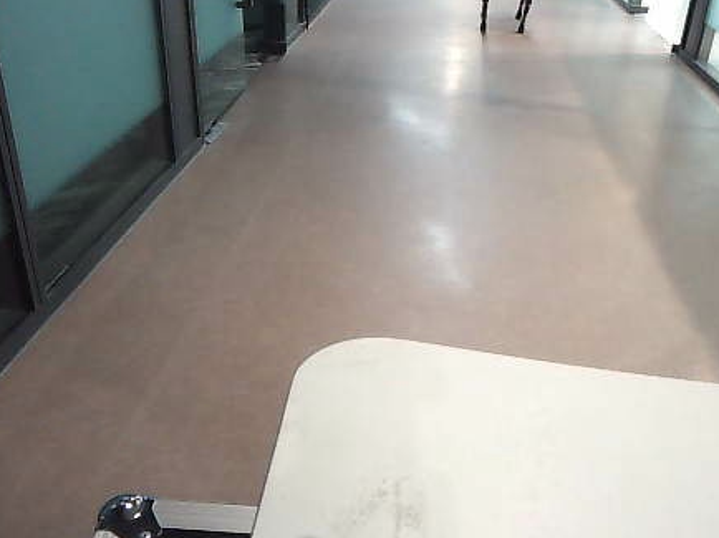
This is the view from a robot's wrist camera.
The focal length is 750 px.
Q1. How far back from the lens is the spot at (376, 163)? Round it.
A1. Estimated at 2.8 metres.

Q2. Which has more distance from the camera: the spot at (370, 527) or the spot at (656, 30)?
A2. That's the spot at (656, 30).

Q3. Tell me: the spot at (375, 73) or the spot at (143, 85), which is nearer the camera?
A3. The spot at (143, 85), by the look of it.

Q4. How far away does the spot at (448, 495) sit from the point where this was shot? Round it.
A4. I'd say 0.3 metres.

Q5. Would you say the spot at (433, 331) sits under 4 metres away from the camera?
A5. yes

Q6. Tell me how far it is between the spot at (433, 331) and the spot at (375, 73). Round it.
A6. That's roughly 2.4 metres.

